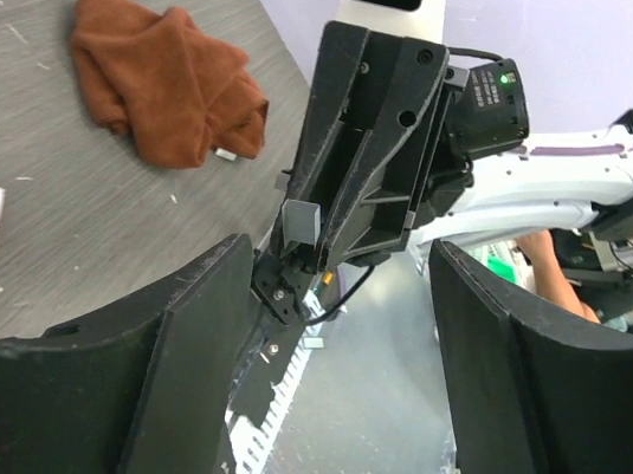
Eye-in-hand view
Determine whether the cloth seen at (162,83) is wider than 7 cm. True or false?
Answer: true
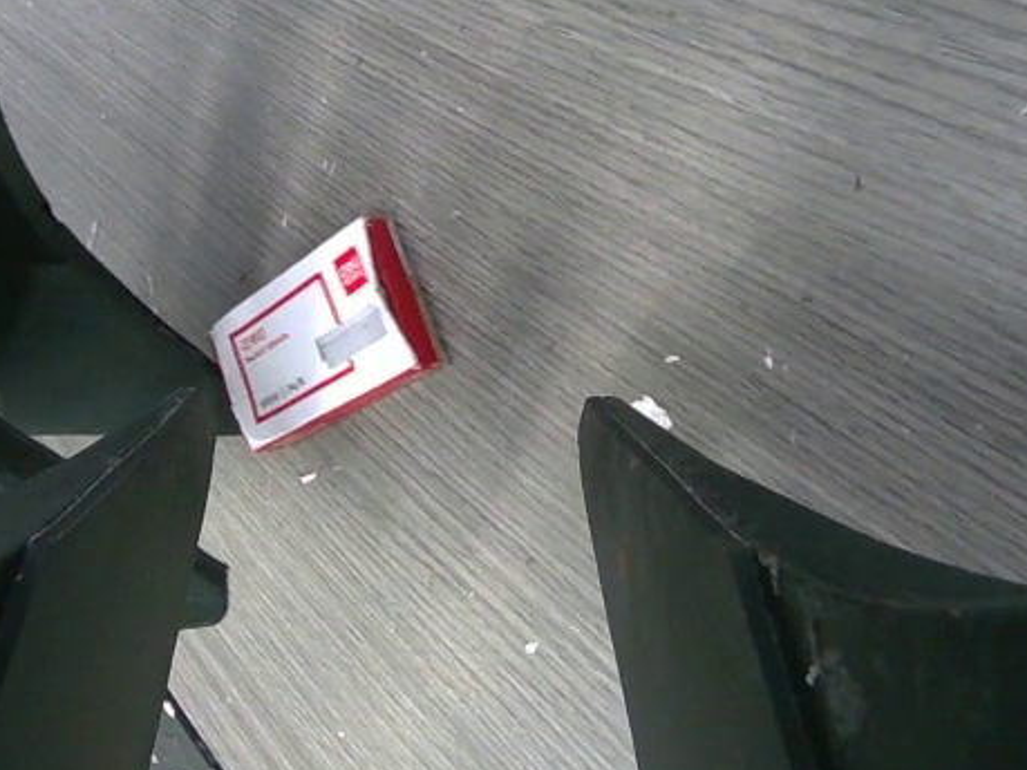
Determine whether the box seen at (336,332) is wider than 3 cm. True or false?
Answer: true
